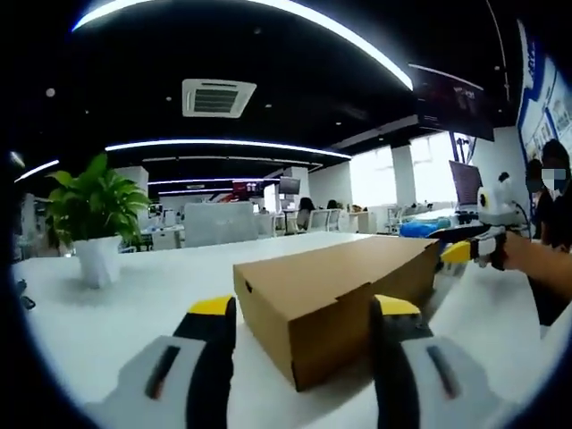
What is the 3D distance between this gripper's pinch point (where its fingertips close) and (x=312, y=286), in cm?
3.5

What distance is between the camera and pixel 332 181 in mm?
5831

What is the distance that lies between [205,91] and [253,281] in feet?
8.242

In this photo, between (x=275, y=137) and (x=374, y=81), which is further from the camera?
(x=275, y=137)

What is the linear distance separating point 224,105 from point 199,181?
368.6 cm

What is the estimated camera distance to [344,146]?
474.5 cm

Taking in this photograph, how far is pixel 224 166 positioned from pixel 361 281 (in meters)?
5.940

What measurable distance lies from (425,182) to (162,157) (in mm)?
6629

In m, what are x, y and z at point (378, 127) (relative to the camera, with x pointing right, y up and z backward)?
(1.865, 2.117, -3.820)

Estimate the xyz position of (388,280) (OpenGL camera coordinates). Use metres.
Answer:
(0.087, -0.062, -0.162)

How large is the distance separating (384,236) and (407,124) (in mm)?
4271

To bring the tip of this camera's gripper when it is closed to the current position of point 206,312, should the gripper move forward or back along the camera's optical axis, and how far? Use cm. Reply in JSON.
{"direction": "back", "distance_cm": 4.1}

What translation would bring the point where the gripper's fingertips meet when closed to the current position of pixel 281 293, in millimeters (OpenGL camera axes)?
(-12, -11, -19)

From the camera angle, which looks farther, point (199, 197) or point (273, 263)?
point (199, 197)

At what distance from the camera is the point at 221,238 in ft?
3.348

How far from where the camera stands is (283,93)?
2385 millimetres

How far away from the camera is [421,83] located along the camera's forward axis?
1.979 ft

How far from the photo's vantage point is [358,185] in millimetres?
5464

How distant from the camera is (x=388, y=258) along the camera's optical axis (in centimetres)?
20.9

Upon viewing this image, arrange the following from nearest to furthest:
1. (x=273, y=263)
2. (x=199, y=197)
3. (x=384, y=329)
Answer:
(x=384, y=329)
(x=273, y=263)
(x=199, y=197)

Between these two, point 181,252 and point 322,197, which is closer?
point 181,252

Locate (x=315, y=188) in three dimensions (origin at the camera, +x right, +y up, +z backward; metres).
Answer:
(0.510, 0.948, -6.158)

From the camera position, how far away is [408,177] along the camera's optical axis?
413.3cm

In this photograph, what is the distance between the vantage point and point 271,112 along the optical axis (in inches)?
113.69

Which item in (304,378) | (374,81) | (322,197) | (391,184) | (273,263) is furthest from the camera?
(322,197)

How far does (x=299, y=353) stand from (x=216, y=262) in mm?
555

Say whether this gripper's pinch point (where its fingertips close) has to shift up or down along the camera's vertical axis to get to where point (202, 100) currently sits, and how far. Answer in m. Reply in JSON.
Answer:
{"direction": "up", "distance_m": 1.592}
